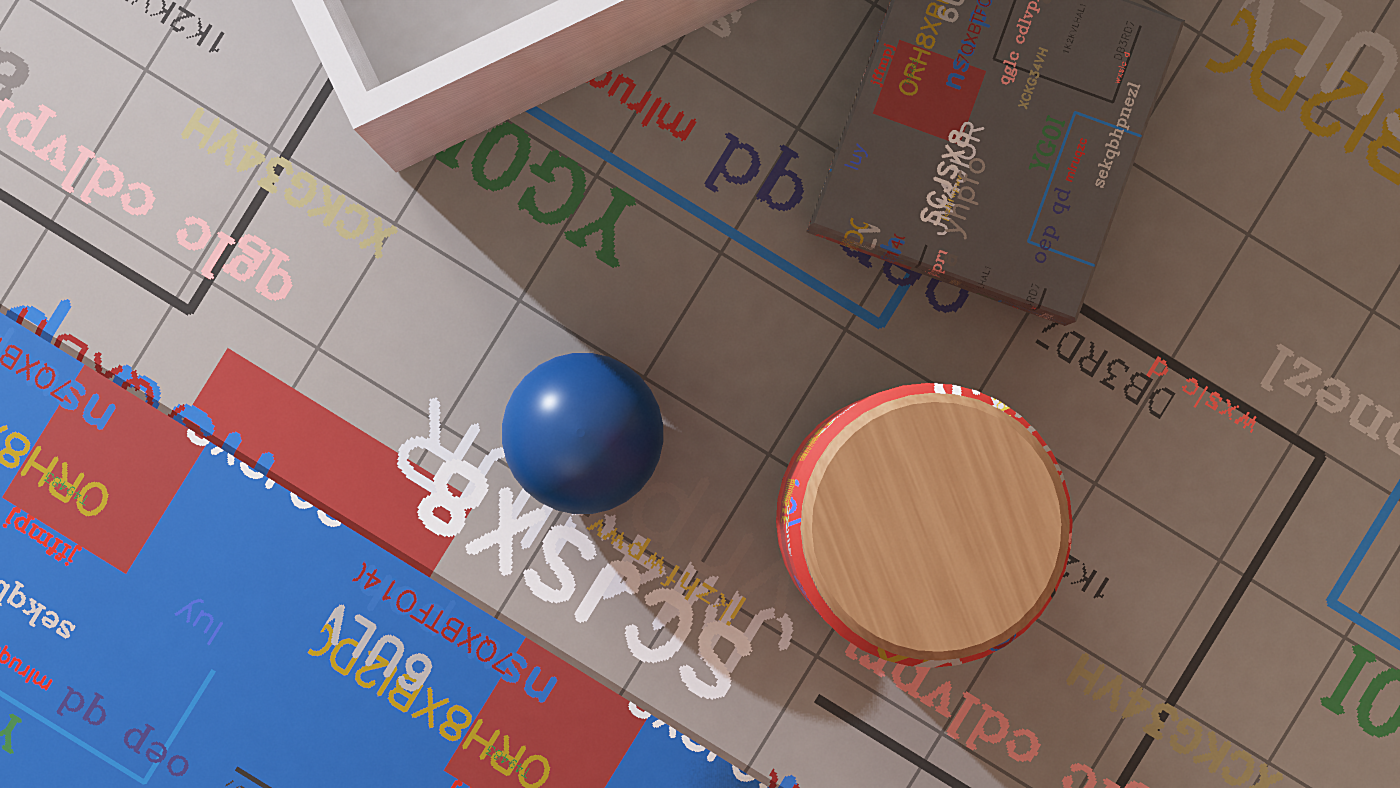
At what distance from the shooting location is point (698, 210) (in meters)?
0.931

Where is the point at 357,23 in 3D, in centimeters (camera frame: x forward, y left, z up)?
(92.8, 8.6, 9.3)

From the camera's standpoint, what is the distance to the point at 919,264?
90.3 centimetres

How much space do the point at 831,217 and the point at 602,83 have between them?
73 mm

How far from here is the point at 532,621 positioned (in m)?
0.929

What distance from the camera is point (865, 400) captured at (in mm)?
816

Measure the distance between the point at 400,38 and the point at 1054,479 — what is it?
0.227m

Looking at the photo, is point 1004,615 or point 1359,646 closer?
point 1004,615

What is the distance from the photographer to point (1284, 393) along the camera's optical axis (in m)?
0.931

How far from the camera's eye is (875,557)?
795 millimetres

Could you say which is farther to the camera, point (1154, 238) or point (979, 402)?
point (1154, 238)

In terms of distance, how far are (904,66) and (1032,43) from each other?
3.2 centimetres

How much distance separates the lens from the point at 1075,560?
930 mm

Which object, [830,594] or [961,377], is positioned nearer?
[830,594]

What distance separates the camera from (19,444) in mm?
1557

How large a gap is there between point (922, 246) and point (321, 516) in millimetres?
694

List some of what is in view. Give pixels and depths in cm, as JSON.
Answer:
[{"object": "ball", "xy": [582, 433], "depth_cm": 89.0}]

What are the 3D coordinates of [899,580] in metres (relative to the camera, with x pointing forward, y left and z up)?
(0.795, -0.043, -0.040)
